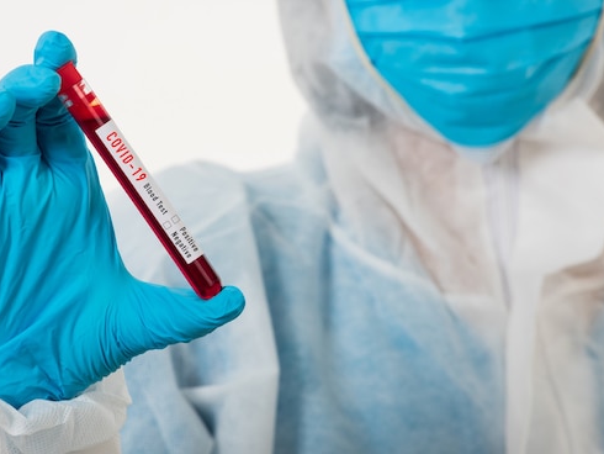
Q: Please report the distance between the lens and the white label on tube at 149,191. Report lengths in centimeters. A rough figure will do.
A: About 48 cm.
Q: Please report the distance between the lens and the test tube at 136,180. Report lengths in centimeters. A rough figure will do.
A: About 48 cm.
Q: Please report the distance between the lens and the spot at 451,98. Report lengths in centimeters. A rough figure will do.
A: About 62 cm.
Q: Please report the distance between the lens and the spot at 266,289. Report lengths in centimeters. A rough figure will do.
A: About 66 cm.
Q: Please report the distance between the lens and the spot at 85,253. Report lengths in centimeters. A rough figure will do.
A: About 51 cm.
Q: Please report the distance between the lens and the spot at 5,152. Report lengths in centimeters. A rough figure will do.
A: About 50 cm.
